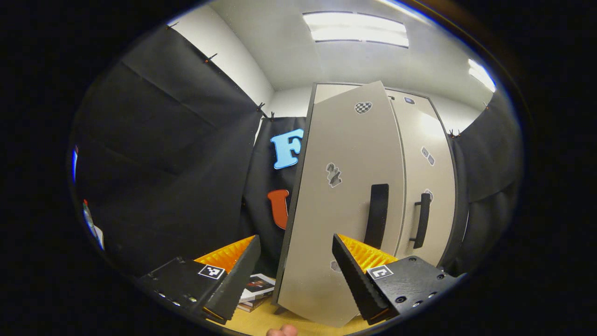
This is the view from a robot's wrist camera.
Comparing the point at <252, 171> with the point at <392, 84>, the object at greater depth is the point at <392, 84>.
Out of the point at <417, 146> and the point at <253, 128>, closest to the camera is the point at <417, 146>.
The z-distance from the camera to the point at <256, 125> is 46.2 in.
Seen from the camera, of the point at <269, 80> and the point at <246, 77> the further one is the point at <269, 80>.
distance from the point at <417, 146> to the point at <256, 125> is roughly 45.4 in
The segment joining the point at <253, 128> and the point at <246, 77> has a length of 35.8 in.
